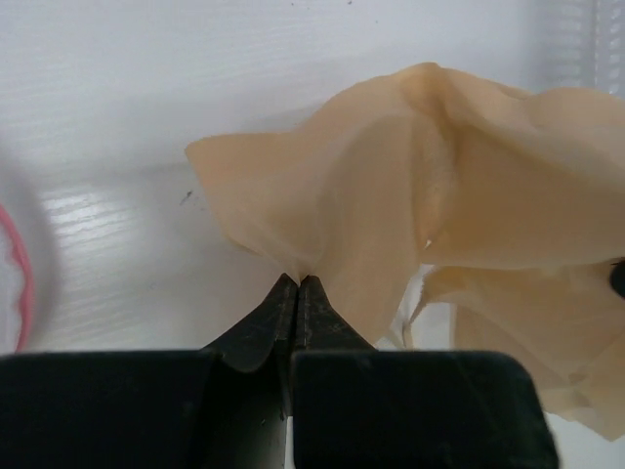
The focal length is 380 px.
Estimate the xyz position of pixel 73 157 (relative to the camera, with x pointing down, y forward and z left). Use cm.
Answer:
(-3.6, 16.8, 10.7)

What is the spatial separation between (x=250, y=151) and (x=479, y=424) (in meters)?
0.13

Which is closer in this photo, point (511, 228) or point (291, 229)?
point (291, 229)

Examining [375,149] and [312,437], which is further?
[375,149]

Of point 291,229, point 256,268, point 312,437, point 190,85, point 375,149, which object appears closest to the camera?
point 312,437

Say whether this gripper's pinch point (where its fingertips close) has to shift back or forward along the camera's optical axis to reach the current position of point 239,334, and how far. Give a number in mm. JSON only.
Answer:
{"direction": "back", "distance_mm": 63}

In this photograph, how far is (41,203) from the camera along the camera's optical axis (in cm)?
16.5

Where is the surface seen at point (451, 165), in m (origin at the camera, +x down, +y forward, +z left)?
(-0.034, 0.175, -0.063)

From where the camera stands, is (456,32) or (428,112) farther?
(456,32)

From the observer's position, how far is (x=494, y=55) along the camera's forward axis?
0.846 feet

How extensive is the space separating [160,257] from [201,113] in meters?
0.07

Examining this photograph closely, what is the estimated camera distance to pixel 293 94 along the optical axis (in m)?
0.20

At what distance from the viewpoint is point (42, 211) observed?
6.50 inches

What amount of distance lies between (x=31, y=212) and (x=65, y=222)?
0.01 meters

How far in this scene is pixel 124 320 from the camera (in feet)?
0.60

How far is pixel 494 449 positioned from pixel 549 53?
13.10 inches

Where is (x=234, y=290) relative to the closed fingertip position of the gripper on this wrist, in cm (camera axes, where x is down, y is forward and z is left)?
(1.0, 5.2, 3.7)

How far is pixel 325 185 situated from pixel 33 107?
0.13 meters

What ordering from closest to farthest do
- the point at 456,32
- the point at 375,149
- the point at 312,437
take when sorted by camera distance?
1. the point at 312,437
2. the point at 375,149
3. the point at 456,32

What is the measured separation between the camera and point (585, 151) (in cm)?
13.5

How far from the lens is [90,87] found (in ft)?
0.55

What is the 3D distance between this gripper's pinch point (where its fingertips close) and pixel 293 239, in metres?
0.02

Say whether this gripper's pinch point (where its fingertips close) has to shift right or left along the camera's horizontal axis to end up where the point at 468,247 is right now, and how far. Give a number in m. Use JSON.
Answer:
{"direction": "right", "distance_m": 0.079}

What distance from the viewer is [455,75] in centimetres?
16.0

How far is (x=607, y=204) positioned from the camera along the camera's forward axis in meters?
0.14

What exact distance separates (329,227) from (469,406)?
0.381ft

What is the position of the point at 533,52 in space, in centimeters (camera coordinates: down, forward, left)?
(-13.5, 27.2, -15.7)
